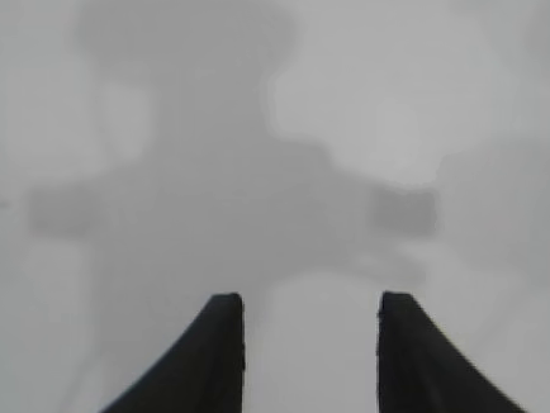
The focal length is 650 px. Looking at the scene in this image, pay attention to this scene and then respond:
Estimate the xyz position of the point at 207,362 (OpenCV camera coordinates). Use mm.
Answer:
(-10, 22, 95)

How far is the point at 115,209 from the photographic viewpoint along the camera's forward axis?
28.8cm

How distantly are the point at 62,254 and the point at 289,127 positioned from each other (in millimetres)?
113

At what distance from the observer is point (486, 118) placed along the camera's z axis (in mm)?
275

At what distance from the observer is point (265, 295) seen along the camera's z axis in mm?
290

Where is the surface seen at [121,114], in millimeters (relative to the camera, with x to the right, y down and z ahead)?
(-65, -39, 282)

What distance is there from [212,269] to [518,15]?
0.169 meters

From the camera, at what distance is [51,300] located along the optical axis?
295mm

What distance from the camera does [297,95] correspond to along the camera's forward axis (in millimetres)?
277

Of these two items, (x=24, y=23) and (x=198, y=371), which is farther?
(x=24, y=23)

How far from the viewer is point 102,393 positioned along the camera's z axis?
301 millimetres

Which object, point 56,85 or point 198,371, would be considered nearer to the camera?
point 198,371

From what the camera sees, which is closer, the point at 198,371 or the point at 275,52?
the point at 198,371

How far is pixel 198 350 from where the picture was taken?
98mm

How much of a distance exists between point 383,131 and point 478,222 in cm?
5.8

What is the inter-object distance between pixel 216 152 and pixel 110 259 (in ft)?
0.216

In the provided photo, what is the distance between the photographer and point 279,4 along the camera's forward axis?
10.71 inches

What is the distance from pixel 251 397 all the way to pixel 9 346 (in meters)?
0.109

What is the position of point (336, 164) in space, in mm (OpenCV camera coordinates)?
(27, -18, 280)

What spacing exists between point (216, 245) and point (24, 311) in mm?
89

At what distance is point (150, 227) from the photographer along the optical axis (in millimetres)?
288
